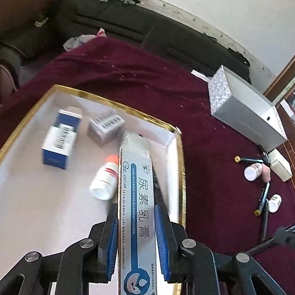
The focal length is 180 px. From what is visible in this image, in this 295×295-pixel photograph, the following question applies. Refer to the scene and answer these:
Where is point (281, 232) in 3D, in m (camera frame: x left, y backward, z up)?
(-0.176, -0.164, -0.102)

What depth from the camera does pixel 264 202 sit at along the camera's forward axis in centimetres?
35.8

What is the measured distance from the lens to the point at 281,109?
1182mm

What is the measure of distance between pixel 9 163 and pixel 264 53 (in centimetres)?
199.9

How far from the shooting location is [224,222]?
0.904 ft

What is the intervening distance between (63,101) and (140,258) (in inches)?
10.21

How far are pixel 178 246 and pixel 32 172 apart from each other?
194mm

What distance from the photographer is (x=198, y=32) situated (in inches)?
49.81

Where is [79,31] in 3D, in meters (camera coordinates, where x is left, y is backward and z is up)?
(0.477, -1.068, 0.881)

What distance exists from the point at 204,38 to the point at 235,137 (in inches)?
45.64

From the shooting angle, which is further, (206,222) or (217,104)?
(217,104)

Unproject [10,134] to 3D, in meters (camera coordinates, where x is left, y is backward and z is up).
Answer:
(0.189, -0.199, 0.023)

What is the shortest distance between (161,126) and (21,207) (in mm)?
241

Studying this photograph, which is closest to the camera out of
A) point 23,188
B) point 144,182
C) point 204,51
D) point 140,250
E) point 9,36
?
point 140,250

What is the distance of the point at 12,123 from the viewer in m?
0.21

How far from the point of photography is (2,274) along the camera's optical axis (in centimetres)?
10.3

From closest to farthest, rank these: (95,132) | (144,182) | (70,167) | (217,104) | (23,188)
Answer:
(144,182), (23,188), (70,167), (95,132), (217,104)

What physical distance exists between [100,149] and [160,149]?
108mm

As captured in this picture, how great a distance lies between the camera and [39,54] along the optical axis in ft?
2.90

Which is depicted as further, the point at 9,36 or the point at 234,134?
the point at 9,36

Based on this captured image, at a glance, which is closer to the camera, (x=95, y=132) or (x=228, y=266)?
(x=228, y=266)

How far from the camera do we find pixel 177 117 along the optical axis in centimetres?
40.3

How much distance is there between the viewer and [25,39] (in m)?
0.79
